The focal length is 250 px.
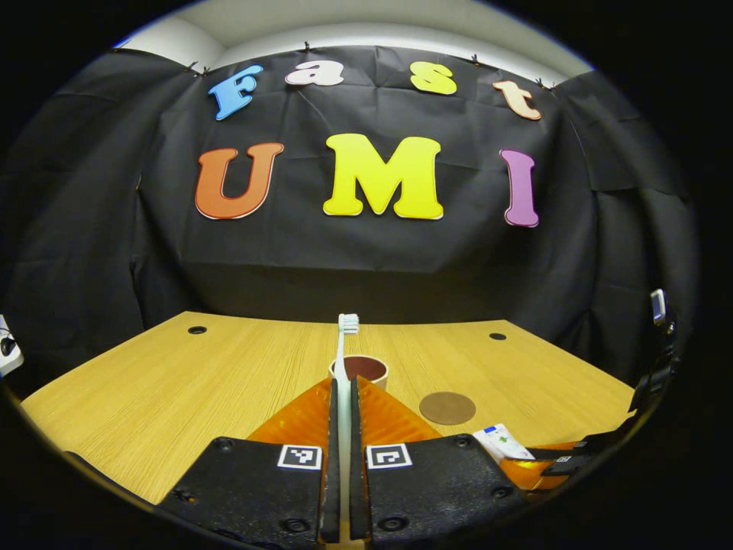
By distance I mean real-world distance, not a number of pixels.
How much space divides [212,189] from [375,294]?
1.988 feet

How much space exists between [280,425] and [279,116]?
881mm

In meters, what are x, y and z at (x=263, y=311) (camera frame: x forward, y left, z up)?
(0.642, 0.290, -0.116)

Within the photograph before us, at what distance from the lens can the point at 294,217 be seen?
62.4cm

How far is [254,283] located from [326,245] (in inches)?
9.24

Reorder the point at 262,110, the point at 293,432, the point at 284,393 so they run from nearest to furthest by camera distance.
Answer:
the point at 293,432 < the point at 284,393 < the point at 262,110

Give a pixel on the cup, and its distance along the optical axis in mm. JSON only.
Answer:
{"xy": [360, 370], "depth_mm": 288}

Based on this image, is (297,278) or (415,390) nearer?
(415,390)

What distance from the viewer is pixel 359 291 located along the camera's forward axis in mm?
653

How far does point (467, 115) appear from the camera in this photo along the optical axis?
25.33 inches

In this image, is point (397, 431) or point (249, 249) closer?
point (397, 431)

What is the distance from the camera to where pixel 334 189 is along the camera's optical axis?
632mm

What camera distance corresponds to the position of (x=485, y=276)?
69.2 cm

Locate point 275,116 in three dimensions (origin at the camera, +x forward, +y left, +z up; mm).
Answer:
(602, 282, 599)

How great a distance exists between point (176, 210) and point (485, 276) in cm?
98.8

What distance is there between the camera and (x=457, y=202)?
0.656m

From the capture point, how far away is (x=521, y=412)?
264 millimetres

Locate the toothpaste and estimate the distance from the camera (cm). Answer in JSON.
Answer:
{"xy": [503, 441], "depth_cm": 21.0}

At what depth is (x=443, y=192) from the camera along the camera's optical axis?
25.84 inches
